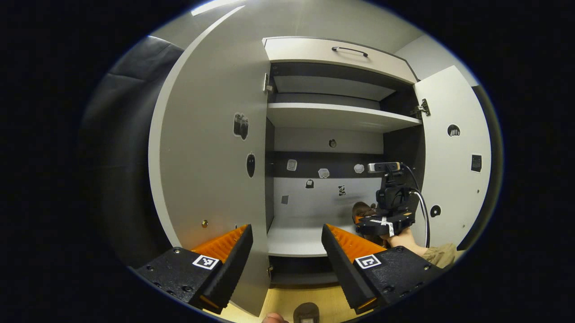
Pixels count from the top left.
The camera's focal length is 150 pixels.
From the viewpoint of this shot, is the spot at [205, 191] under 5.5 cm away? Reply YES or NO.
NO
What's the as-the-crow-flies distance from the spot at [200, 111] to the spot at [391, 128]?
approximately 56.5 cm
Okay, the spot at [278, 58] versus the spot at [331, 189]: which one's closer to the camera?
the spot at [278, 58]
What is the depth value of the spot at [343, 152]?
approximately 55.2 cm
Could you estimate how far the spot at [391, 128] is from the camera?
approximately 41.4 cm
